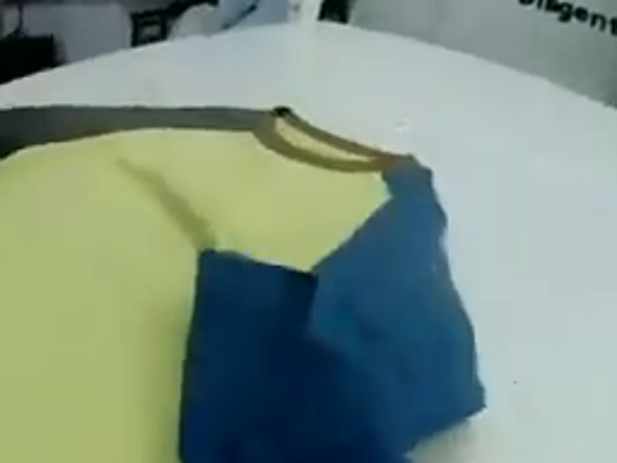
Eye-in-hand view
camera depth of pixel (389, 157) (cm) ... 38.6
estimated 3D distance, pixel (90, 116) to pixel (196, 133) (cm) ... 12.8
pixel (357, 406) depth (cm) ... 13.9
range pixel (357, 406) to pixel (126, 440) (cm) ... 8.3
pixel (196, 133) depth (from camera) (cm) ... 39.7
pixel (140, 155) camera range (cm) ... 35.4
